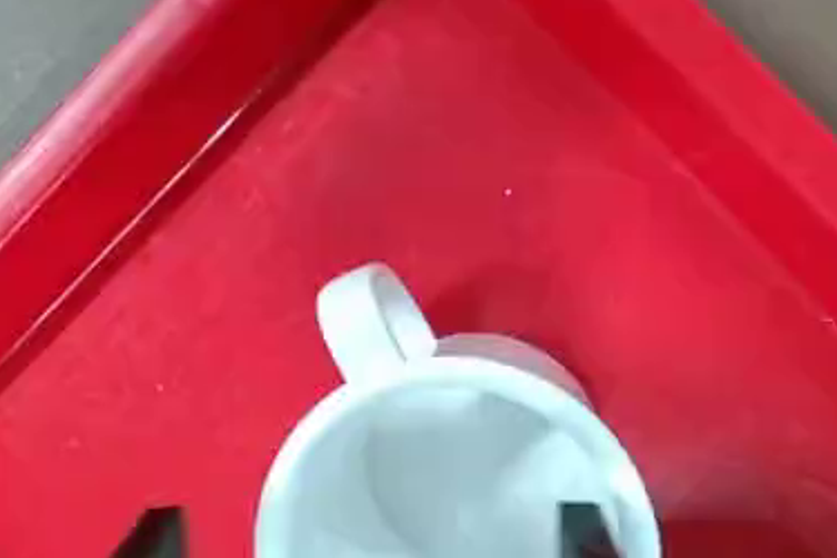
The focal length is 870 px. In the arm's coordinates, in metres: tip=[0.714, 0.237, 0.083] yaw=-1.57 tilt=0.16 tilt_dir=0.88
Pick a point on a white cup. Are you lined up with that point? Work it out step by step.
White cup: pixel (456, 545)
Spot straight below the gripper: (415, 452)
Offset right in the image ≈ 0.010 m
Offset up in the image ≈ -0.020 m
Image right, in the arm's axes = (cos(yaw), sin(yaw)) = (cos(-1.57), sin(-1.57)) = (0.001, -1.000)
Image up, in the arm's axes = (-sin(yaw), cos(yaw)) = (1.000, 0.001)
Move = offset right · image right + offset up · image up = 0.010 · (0.001, -1.000) + (-0.020) · (1.000, 0.001) = (-0.020, -0.010) m
Target = tip + move = (0.714, 0.237) + (-0.020, -0.010) = (0.694, 0.227) m
Length of the move = √((-0.020)² + (-0.010)²) = 0.022 m
Lined up (within 0.02 m)? 0.022 ≥ 0.02, so no
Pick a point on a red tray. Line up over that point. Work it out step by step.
Red tray: pixel (112, 268)
Spot straight below the gripper: (415, 452)
Offset right in the image ≈ -0.088 m
Offset up in the image ≈ 0.042 m
Image right, in the arm's axes = (cos(yaw), sin(yaw)) = (cos(-1.57), sin(-1.57)) = (0.001, -1.000)
Image up, in the arm's axes = (-sin(yaw), cos(yaw)) = (1.000, 0.001)
Move = offset right · image right + offset up · image up = -0.088 · (0.001, -1.000) + 0.042 · (1.000, 0.001) = (0.042, 0.088) m
Target = tip + move = (0.714, 0.237) + (0.042, 0.088) = (0.756, 0.325) m
Length of the move = √(0.042² + 0.088²) = 0.098 m
Lined up before the move (within 0.02 m)? 0.098 ≥ 0.02, so no
